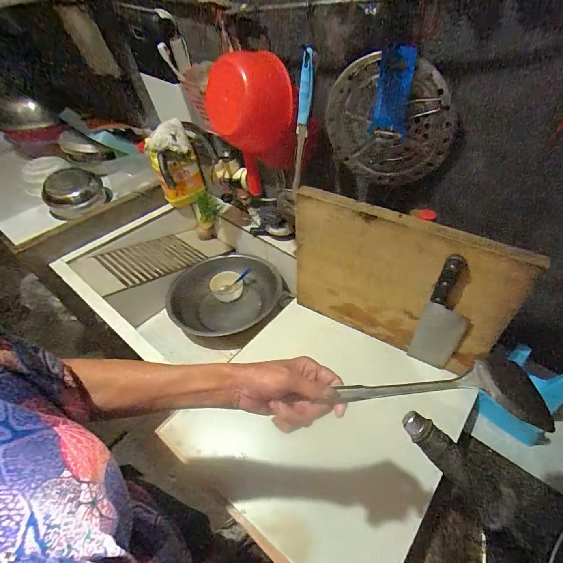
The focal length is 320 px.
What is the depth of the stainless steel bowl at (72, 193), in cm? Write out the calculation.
Endpoints: (49, 210), (101, 178)
Real size ≈ 22.9 cm
Size in the image = √((101 − 49)² + (210 − 178)²) = 61 px
Distance = focal length × real size / size in the image = 320 × 22.9 / 61 = 120.1 cm
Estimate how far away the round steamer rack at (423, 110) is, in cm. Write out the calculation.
Endpoints: (381, 52), (382, 185)
Real size ≈ 23.9 cm
Size in the image = √((382 − 381)² + (185 − 52)²) = 133 px
Distance = focal length × real size / size in the image = 320 × 23.9 / 133 = 57.5 cm
